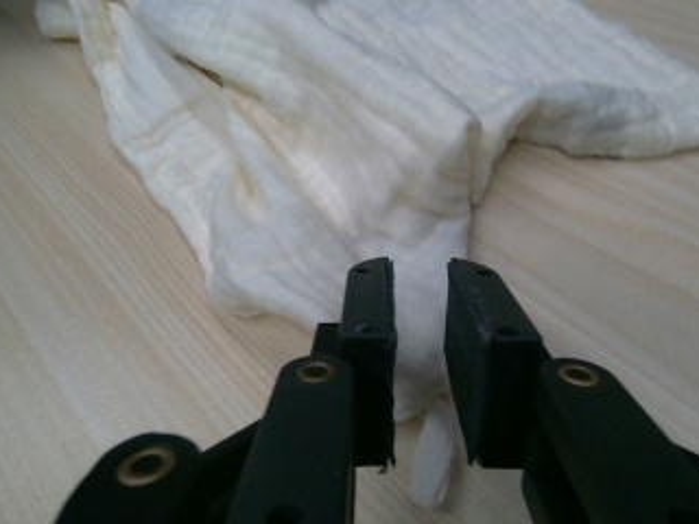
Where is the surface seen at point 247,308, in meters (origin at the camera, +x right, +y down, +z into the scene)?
(-0.030, 0.014, 0.142)

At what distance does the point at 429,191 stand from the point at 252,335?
0.222 ft

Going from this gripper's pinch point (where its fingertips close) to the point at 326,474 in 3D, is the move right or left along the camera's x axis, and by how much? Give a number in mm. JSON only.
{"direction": "left", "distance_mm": 16}

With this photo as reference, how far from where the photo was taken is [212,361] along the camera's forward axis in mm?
144

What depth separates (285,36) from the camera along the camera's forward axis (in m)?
0.18

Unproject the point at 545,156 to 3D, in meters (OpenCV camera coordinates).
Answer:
(0.070, -0.038, 0.166)

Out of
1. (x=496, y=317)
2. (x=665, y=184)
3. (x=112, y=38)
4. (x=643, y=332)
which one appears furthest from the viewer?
(x=112, y=38)

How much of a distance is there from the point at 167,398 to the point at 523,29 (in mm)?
192

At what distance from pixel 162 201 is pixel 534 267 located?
13.3 centimetres

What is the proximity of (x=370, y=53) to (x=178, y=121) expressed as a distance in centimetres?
8.2

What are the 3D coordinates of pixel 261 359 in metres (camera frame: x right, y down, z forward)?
(-0.026, 0.029, 0.141)

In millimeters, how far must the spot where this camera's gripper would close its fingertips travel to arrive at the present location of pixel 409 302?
16

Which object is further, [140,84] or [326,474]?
[140,84]

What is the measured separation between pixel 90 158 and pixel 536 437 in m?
0.20

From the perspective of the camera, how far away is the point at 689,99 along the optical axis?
165mm

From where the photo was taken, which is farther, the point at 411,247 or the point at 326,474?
the point at 411,247

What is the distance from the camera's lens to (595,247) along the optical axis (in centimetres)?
14.5

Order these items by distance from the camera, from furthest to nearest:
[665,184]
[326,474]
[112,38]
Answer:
[112,38], [665,184], [326,474]

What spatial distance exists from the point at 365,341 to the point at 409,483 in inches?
2.52

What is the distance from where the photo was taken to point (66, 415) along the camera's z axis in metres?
0.14

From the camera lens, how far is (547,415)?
63 mm

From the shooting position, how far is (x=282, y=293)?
133mm

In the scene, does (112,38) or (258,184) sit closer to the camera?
(258,184)

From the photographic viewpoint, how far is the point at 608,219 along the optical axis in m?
0.15

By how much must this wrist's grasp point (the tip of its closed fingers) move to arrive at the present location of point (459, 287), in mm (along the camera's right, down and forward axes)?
(7, -2, -23)

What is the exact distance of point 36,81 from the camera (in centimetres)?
23.4

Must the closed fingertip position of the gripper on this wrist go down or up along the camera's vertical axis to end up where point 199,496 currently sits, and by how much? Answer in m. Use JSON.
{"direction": "down", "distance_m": 0.022}
